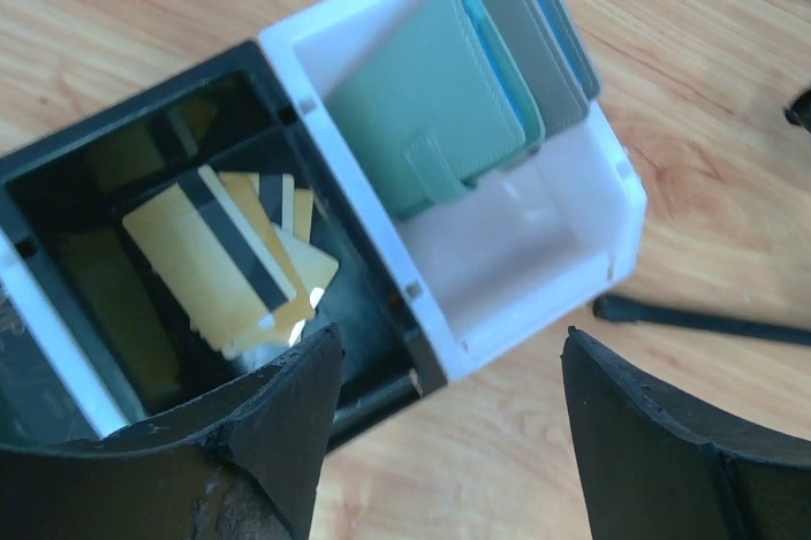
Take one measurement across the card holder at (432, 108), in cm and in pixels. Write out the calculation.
Physical size ≈ 7.6 cm
Edge pixels: (391, 34), (476, 177)
Apparent size = sqrt((476 - 391)^2 + (177 - 34)^2) = 166 px
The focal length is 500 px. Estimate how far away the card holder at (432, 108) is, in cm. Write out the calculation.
Distance = focal length * physical size / apparent size = 500 * 7.6 / 166 = 22.9 cm
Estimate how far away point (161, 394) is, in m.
0.22
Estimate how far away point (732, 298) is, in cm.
32.3
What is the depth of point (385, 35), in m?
0.24
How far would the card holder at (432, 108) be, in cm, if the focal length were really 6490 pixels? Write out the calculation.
Distance = focal length * physical size / apparent size = 6490 * 7.6 / 166 = 297.1 cm
